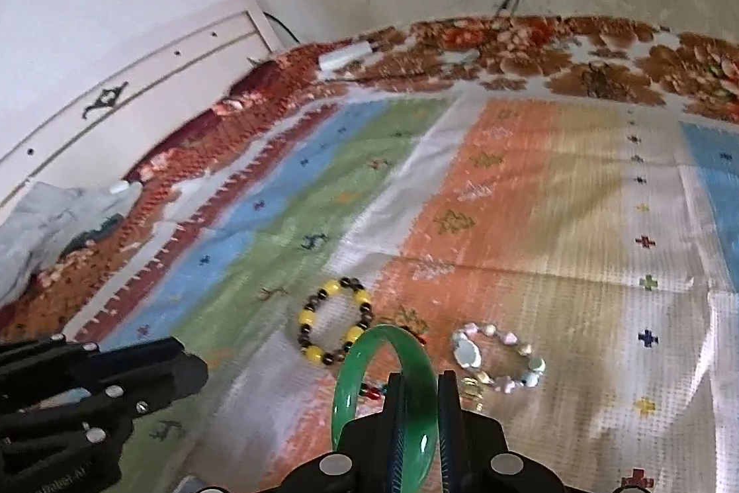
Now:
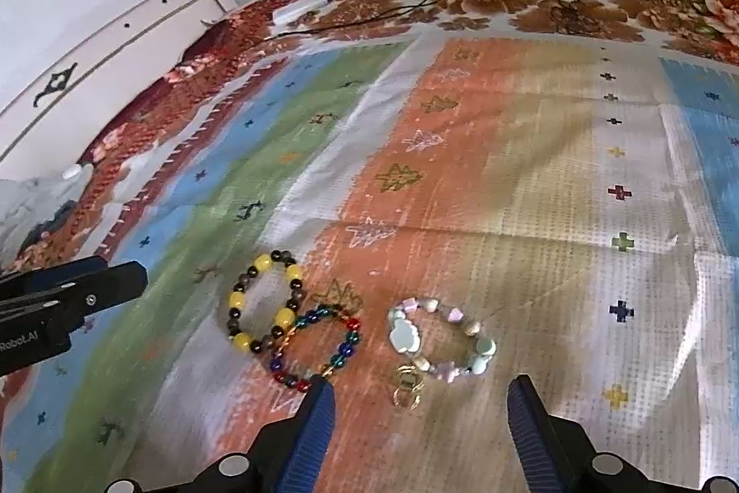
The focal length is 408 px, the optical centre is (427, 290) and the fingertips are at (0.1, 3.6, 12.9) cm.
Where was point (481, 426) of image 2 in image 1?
[532, 430]
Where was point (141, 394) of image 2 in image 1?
[205, 397]
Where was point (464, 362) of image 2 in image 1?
[518, 376]
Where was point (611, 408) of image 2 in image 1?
[641, 415]
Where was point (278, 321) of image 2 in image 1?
[349, 338]
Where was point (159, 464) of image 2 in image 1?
[222, 461]
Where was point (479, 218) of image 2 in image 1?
[527, 260]
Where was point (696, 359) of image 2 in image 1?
[710, 378]
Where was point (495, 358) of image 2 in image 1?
[544, 375]
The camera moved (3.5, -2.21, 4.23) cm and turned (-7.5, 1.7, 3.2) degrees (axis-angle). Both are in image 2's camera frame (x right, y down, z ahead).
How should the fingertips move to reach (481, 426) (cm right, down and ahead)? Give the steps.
Match in image 1: (532, 430)
Lens distortion: small
Corrected for the turn = (532, 430) rotated by (7.5, -1.7, -3.2) degrees = (522, 366)
Shift in y = 366 - 426 = -60 px
Pixels from centre = 366 - 290 = 76 px
Depth = (focal length * move down - pixels from centre * move ahead) / shift = (408 * (-2.21) - 76 * 4.23) / (-60) = (-901.68 - 321.48) / (-60) = -1223.16 / (-60) = 20.4 cm
Right of the camera ~ 2.8 cm
Down from the camera ~ 7.1 cm
Offset = (right, down, depth) - fingertips = (2.8, 7.1, 20.4) - (0.1, 3.6, 12.9) = (2.7, 3.5, 7.5) cm
Between the fingers? no
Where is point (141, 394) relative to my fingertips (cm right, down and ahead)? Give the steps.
Match in image 1: (205, 397)
Lens distortion: too large to triangulate
Estimated depth ~ 25.0 cm
Right of the camera ~ -22.0 cm
Down from the camera ~ 8.0 cm
Offset = (right, down, depth) - fingertips = (-22.0, 8.0, 25.0) - (0.1, 3.6, 12.9) = (-22.1, 4.4, 12.1) cm
Between the fingers? no
